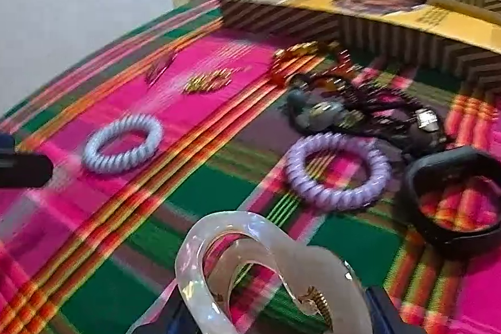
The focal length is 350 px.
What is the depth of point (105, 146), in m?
0.215
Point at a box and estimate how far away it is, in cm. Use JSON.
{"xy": [458, 30], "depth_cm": 31.7}
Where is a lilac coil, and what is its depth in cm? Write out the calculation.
Pixel: (315, 193)
Edge pixels: (285, 172), (390, 172)
Apparent size = 390 - 285 = 105 px
Real size ≈ 5.2 cm
Depth = focal length * real size / apparent size = 350 * 5.2 / 105 = 17.3 cm
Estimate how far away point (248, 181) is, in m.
0.181
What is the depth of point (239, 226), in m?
0.114
